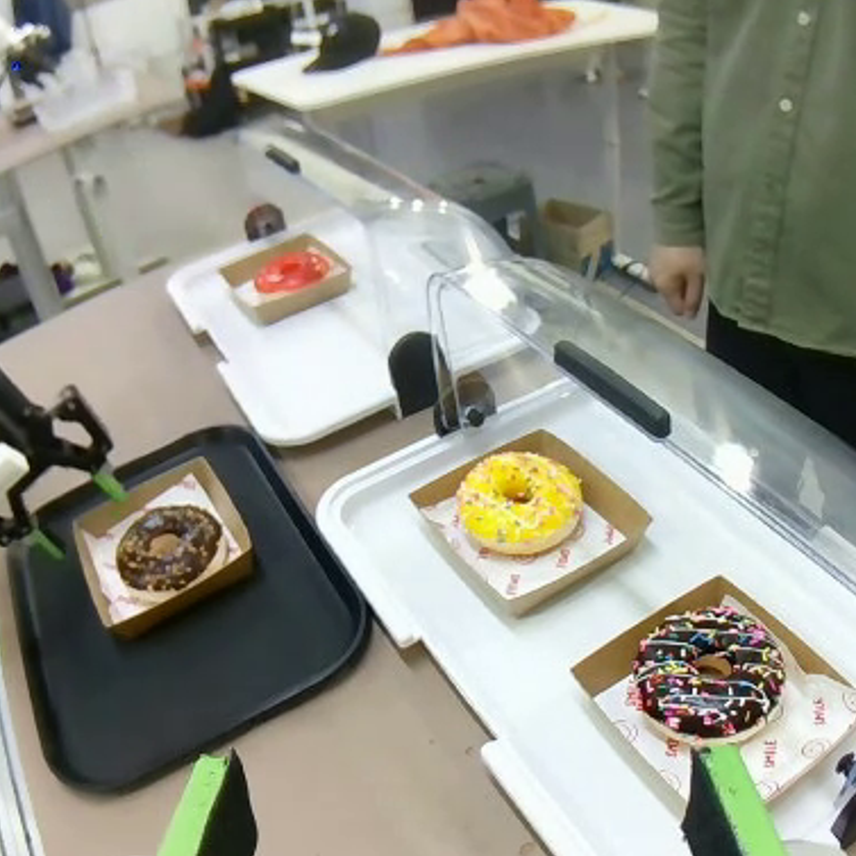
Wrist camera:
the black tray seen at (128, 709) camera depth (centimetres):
54.1
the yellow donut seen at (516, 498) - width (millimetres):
91
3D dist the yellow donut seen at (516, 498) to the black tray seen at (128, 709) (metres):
0.333
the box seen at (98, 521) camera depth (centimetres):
66.2
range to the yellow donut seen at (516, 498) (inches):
24.6
